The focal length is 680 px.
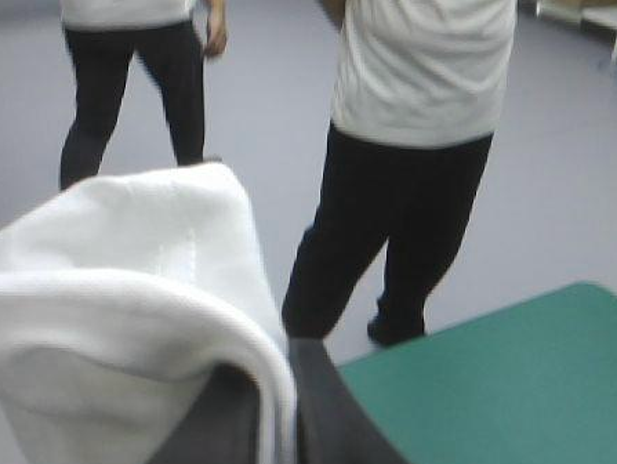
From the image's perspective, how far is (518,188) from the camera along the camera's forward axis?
2.990 metres

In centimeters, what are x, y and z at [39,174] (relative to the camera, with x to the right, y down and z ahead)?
(-120.1, -25.6, 299.4)

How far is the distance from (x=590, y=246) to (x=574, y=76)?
6.328ft

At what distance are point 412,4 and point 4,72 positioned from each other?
11.500ft

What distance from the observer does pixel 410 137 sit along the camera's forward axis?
1.394m

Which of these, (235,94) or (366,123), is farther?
(235,94)

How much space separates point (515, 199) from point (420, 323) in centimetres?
112.2

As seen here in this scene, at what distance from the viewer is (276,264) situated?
8.019ft

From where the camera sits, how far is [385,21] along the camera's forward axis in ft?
4.273

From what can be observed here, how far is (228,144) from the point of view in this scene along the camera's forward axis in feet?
10.746

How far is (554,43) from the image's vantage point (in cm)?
472.9

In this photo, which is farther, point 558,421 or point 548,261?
point 548,261

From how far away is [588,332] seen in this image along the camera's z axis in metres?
0.934

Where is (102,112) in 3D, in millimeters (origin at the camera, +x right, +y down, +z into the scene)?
(-720, -419, 2349)

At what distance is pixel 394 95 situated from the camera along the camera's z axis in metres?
1.358

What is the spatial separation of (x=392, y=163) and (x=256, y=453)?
1.360m

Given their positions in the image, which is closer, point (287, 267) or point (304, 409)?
point (304, 409)
